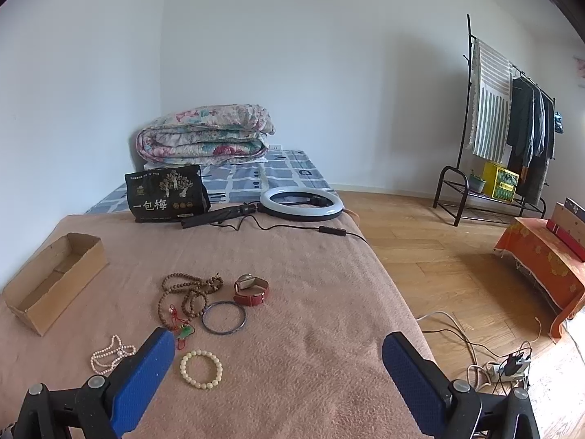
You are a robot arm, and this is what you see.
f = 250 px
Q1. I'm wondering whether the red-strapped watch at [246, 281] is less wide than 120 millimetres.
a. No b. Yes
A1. b.

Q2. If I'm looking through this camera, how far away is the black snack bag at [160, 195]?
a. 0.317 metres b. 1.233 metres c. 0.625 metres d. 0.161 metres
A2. c.

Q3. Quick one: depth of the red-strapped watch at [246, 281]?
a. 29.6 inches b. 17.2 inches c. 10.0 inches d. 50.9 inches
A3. b.

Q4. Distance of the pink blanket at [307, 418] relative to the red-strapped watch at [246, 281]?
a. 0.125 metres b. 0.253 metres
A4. b.

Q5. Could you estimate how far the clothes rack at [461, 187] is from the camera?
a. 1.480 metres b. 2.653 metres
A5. a.

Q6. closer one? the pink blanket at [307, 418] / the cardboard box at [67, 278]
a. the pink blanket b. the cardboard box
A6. a.

